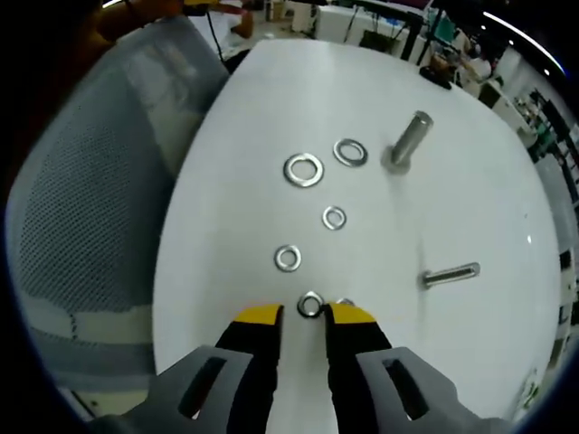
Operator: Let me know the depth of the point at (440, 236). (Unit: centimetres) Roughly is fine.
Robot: 15 centimetres
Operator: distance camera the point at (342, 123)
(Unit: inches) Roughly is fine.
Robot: 8 inches
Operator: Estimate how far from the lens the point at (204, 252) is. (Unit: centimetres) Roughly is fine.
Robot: 13 centimetres
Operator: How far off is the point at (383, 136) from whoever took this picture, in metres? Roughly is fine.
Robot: 0.19 metres
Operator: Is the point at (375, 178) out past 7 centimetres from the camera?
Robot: yep
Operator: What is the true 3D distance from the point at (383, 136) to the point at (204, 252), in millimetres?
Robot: 214 millimetres
